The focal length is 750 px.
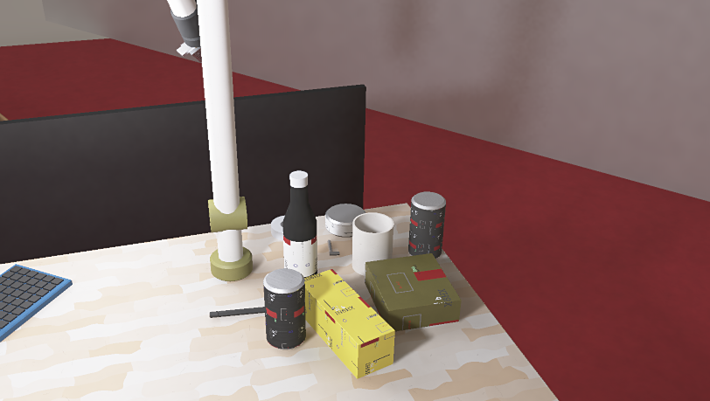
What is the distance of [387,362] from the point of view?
1.198 metres

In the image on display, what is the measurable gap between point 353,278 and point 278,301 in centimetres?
25.9

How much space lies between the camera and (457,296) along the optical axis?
128.7 centimetres

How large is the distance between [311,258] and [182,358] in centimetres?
28.0

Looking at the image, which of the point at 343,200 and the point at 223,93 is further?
the point at 343,200

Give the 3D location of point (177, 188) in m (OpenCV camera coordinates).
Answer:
(-0.431, -0.030, 1.829)

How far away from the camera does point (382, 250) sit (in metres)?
1.390

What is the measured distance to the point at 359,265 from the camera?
1412mm

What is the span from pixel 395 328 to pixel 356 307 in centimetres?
9.5

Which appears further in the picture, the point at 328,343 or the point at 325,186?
the point at 325,186

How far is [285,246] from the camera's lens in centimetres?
132.5

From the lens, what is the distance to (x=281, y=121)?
1.830 m

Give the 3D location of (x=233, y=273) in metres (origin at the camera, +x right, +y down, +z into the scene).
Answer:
(-0.223, 0.135, 1.382)

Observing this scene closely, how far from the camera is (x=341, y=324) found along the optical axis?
1182 mm

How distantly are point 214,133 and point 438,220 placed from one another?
455 millimetres

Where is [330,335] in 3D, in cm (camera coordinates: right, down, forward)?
(-4.1, 21.9, 122.4)

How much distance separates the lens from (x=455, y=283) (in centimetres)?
140.1

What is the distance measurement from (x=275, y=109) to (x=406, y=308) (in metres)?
0.736

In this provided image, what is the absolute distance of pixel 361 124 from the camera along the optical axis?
1.903 metres

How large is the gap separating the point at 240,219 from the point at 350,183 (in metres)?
0.669

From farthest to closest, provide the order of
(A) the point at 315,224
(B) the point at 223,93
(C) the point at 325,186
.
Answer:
(C) the point at 325,186 → (A) the point at 315,224 → (B) the point at 223,93

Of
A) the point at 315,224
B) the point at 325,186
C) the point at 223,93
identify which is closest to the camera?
the point at 223,93
